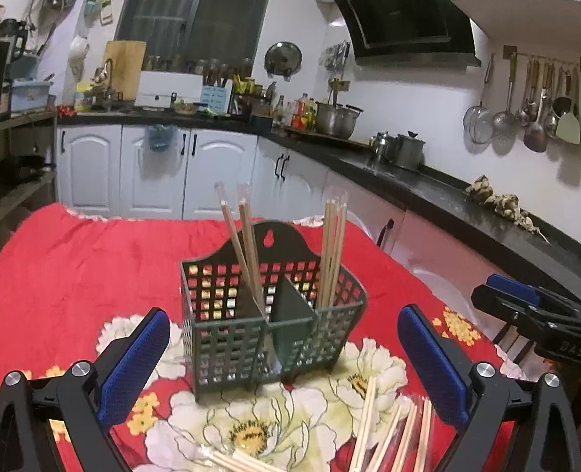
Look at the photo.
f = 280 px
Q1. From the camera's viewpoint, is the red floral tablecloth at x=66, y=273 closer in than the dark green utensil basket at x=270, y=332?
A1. No.

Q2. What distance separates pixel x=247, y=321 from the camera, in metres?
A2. ~0.216 metres.

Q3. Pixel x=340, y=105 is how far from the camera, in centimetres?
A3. ~136.1 centimetres.

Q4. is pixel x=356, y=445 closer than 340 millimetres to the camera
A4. Yes.

